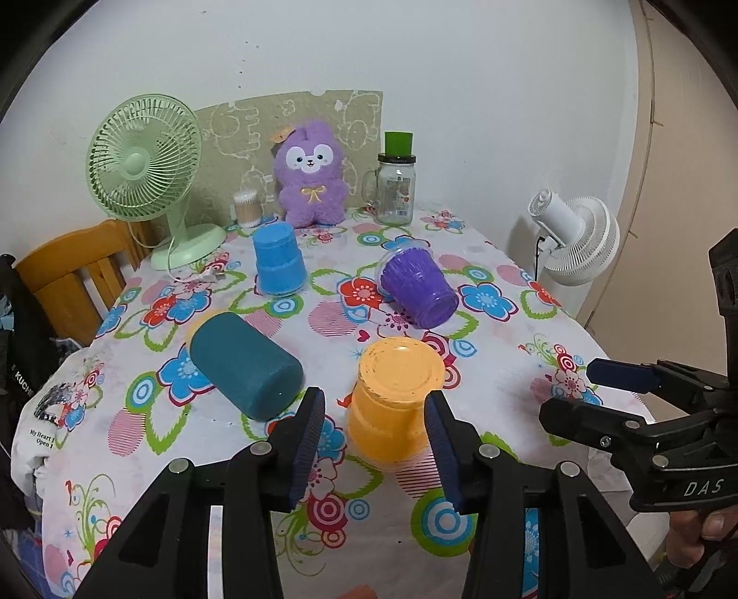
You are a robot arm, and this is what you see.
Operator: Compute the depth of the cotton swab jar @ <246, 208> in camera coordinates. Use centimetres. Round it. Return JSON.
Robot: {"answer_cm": 52}
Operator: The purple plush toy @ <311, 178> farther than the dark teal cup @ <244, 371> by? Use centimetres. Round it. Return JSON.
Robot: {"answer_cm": 27}
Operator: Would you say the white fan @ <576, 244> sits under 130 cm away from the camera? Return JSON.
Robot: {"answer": true}
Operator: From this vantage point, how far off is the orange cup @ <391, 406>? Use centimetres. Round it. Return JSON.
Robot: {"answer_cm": 15}
